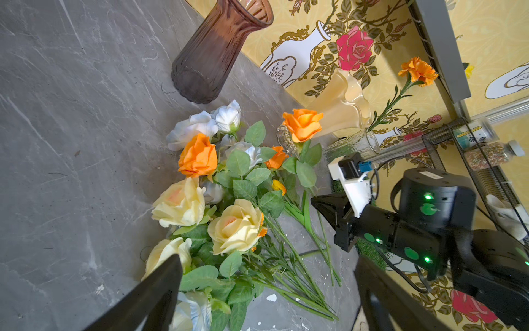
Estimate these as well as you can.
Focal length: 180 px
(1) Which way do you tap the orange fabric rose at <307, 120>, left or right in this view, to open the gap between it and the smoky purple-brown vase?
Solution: Right.
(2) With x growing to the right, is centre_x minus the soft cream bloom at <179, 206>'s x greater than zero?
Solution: Yes.
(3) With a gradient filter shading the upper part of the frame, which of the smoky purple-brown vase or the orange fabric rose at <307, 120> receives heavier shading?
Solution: The smoky purple-brown vase.
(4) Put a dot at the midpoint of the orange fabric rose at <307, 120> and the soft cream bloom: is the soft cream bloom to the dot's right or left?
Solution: Left.
